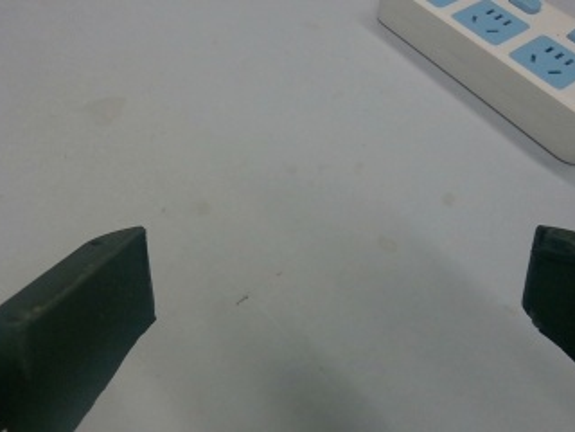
The distance from the camera to the point at 462,395 is 0.146 m.
The distance from the camera to the point at 275,405 is 0.144 m.
The distance from the camera to the point at 20,303 is 0.062 m.
